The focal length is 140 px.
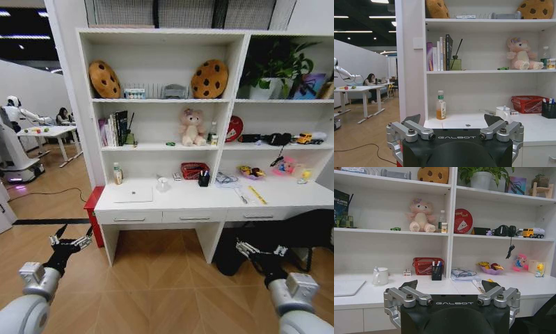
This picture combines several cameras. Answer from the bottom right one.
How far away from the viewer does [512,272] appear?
1312mm

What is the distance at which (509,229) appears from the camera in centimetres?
113.0

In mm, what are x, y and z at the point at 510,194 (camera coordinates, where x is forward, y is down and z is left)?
(1070, -450, -540)

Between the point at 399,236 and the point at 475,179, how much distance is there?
76.1 cm

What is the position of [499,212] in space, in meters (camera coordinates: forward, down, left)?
(1.319, -0.383, -0.548)

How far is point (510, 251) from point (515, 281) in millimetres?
242

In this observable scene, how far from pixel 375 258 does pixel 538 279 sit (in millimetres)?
1396

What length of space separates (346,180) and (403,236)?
1.771 feet

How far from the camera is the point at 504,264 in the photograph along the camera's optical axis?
1424 millimetres

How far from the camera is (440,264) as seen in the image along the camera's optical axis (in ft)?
3.353

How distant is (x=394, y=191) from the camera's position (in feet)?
3.630

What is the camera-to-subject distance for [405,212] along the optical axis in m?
1.148

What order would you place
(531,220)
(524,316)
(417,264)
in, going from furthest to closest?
(531,220), (417,264), (524,316)

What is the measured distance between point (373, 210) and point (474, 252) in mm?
964

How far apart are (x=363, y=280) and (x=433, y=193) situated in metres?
0.849

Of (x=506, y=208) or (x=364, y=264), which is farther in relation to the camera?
(x=506, y=208)

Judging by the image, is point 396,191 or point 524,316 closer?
point 524,316

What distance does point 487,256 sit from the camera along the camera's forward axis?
1.370m

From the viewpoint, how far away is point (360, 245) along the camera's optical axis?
111.6cm

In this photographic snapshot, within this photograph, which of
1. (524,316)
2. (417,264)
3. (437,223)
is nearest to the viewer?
(524,316)

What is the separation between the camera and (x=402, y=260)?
3.949ft

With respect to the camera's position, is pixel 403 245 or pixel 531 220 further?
pixel 531 220

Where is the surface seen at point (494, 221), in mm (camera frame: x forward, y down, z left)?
(1325, -296, -498)
